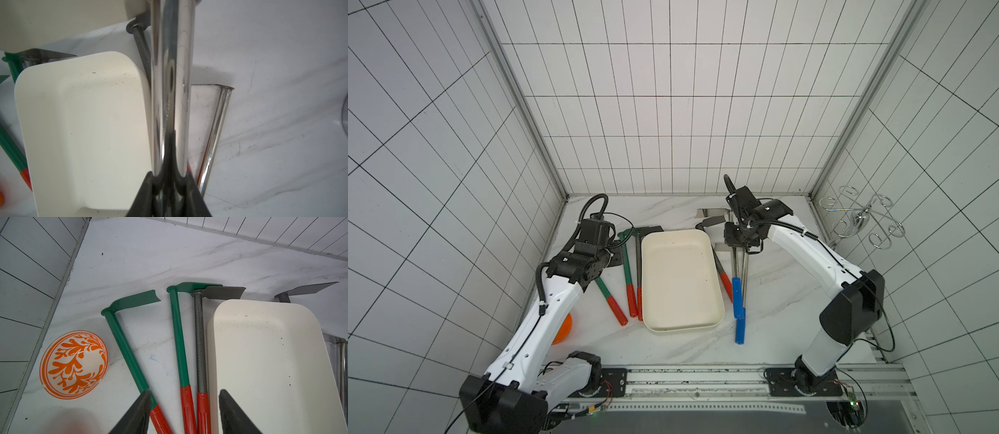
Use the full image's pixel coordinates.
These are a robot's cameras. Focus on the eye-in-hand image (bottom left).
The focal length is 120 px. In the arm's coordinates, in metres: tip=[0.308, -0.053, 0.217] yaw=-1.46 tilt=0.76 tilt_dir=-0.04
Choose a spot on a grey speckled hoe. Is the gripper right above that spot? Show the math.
Grey speckled hoe: at (200, 339)
Going straight down, the gripper lands at: (166, 373)
Offset right in the image: about 0.078 m
Offset up in the image: about 0.074 m
Image right, in the arm's axes = (cos(yaw), sin(yaw)) = (cos(-1.46), sin(-1.46)) = (0.111, -0.994)
Image up, in the arm's axes = (-sin(yaw), cos(yaw)) = (0.994, 0.111)
Move = offset right * image right + offset up * image up = 0.078 * (0.111, -0.994) + 0.074 * (0.994, 0.111) = (0.082, -0.069) m
Goal = tip + move = (0.308, -0.053) + (0.082, -0.069) = (0.390, -0.122) m
Length of the move = sqrt(0.082^2 + (-0.069)^2) = 0.107 m
Lined up (within 0.02 m)? 0.107 >= 0.02, so no
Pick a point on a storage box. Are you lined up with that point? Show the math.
Storage box: at (263, 358)
Going straight down, the gripper lands at: (166, 373)
Offset right in the image: about 0.253 m
Offset up in the image: about 0.034 m
Image right, in the arm's axes = (cos(yaw), sin(yaw)) = (cos(-1.46), sin(-1.46)) = (0.111, -0.994)
Image up, in the arm's axes = (-sin(yaw), cos(yaw)) = (0.994, 0.111)
Move = offset right * image right + offset up * image up = 0.253 * (0.111, -0.994) + 0.034 * (0.994, 0.111) = (0.062, -0.248) m
Goal = tip + move = (0.308, -0.053) + (0.062, -0.248) = (0.370, -0.301) m
Length of the move = sqrt(0.062^2 + (-0.248)^2) = 0.256 m
Lined up (within 0.02 m)? 0.256 >= 0.02, so no
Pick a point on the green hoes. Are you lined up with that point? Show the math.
Green hoes: at (178, 339)
Going straight down, the gripper lands at: (166, 373)
Offset right in the image: about 0.025 m
Offset up in the image: about 0.073 m
Image right, in the arm's axes = (cos(yaw), sin(yaw)) = (cos(-1.46), sin(-1.46)) = (0.111, -0.994)
Image up, in the arm's axes = (-sin(yaw), cos(yaw)) = (0.994, 0.111)
Move = offset right * image right + offset up * image up = 0.025 * (0.111, -0.994) + 0.073 * (0.994, 0.111) = (0.075, -0.017) m
Goal = tip + move = (0.308, -0.053) + (0.075, -0.017) = (0.383, -0.070) m
Length of the move = sqrt(0.075^2 + (-0.017)^2) = 0.077 m
Lined up (within 0.02 m)? 0.077 >= 0.02, so no
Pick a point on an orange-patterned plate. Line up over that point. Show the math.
Orange-patterned plate: at (73, 365)
Going straight down, the gripper lands at: (166, 373)
Offset right in the image: about -0.195 m
Offset up in the image: about 0.019 m
Image right, in the arm's axes = (cos(yaw), sin(yaw)) = (cos(-1.46), sin(-1.46)) = (0.111, -0.994)
Image up, in the arm's axes = (-sin(yaw), cos(yaw)) = (0.994, 0.111)
Move = offset right * image right + offset up * image up = -0.195 * (0.111, -0.994) + 0.019 * (0.994, 0.111) = (-0.003, 0.196) m
Goal = tip + move = (0.308, -0.053) + (-0.003, 0.196) = (0.305, 0.143) m
Length of the move = sqrt((-0.003)^2 + 0.196^2) = 0.196 m
Lined up already (within 0.02 m)? 0.196 >= 0.02, so no
